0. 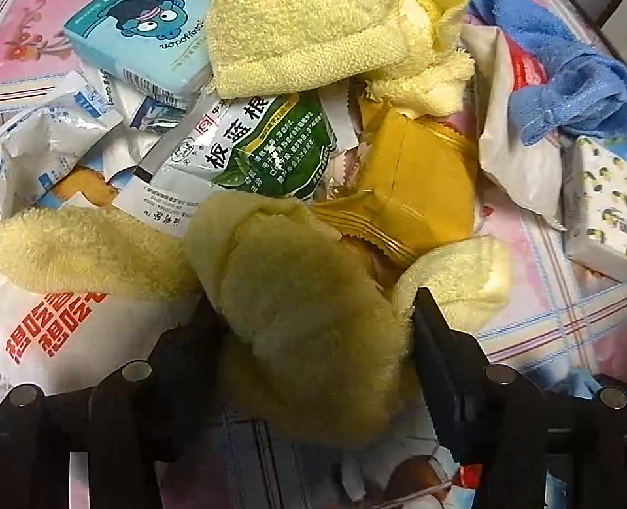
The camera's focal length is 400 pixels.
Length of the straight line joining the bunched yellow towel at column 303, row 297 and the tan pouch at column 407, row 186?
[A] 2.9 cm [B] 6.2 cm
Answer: [B] 6.2 cm
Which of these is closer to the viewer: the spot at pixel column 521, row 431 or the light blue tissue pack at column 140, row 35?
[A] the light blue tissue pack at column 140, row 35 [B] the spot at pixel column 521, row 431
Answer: [B] the spot at pixel column 521, row 431
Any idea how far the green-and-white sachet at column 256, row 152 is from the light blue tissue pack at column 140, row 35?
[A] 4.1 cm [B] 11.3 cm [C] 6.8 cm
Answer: [C] 6.8 cm
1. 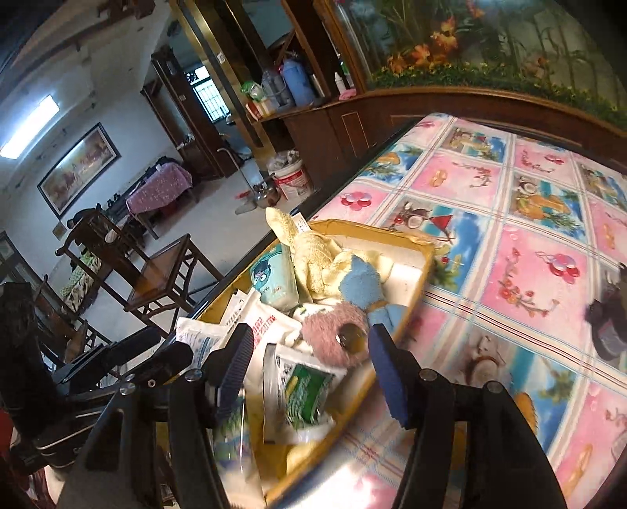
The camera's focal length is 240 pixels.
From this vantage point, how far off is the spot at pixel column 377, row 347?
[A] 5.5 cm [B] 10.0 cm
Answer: [B] 10.0 cm
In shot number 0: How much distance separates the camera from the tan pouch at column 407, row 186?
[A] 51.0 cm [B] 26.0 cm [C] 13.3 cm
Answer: [C] 13.3 cm
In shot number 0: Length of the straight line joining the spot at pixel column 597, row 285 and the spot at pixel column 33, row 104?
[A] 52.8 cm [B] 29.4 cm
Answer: [B] 29.4 cm
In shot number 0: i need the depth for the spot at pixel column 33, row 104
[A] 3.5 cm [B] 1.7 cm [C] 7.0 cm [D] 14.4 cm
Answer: [D] 14.4 cm
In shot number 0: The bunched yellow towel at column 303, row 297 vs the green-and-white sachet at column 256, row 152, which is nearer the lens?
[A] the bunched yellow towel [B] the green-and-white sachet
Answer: [A] the bunched yellow towel
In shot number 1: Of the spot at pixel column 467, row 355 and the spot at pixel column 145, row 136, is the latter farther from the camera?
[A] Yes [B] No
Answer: [A] Yes
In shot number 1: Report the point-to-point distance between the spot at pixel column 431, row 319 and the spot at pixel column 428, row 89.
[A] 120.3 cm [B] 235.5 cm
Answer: [A] 120.3 cm
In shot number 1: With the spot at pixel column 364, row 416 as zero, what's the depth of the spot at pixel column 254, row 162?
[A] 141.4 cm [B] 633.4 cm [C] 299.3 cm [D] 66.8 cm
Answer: [C] 299.3 cm
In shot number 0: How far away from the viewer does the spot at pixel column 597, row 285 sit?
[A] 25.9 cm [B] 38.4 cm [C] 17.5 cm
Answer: [C] 17.5 cm
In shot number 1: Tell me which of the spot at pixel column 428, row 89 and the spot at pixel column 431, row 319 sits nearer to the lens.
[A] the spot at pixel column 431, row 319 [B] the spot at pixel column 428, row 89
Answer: [A] the spot at pixel column 431, row 319
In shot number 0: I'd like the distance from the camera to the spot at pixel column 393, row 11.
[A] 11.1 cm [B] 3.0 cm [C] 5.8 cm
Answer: [A] 11.1 cm
